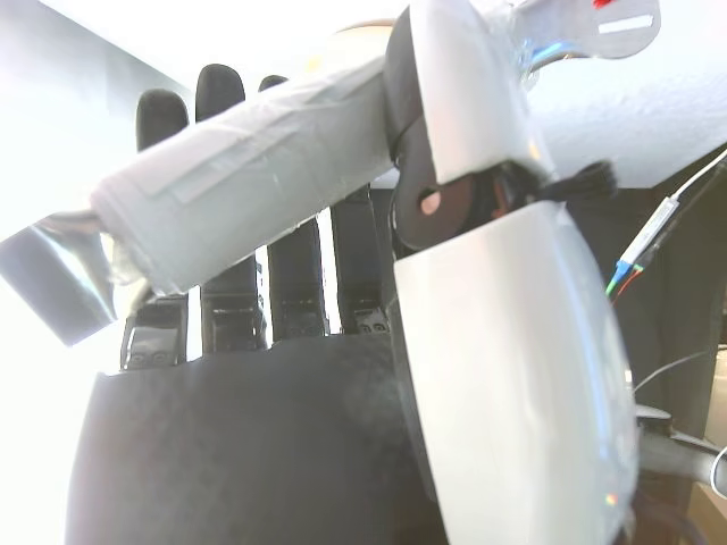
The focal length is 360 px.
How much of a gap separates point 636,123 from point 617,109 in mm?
47

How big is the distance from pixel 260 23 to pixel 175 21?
70mm

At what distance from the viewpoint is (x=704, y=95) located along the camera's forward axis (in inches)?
12.30

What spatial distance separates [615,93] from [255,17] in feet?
1.087

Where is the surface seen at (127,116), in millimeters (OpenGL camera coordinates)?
(-249, 185, -367)

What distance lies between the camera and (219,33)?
29.4 centimetres

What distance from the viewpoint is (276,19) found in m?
0.274

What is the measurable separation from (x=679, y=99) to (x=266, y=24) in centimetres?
38.2

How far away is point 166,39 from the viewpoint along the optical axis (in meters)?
0.305

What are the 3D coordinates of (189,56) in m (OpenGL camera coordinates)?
(-0.167, 0.223, -0.330)

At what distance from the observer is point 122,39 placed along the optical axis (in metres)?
0.306

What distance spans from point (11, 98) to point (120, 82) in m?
0.097

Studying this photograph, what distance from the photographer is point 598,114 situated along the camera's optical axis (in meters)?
0.379

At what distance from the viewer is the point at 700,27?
9.18 inches

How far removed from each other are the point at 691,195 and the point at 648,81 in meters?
0.175

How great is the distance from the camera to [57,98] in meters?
0.313

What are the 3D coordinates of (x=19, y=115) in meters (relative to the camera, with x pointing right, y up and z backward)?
(-0.301, 0.154, -0.294)

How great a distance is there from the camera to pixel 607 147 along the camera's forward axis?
0.461 meters
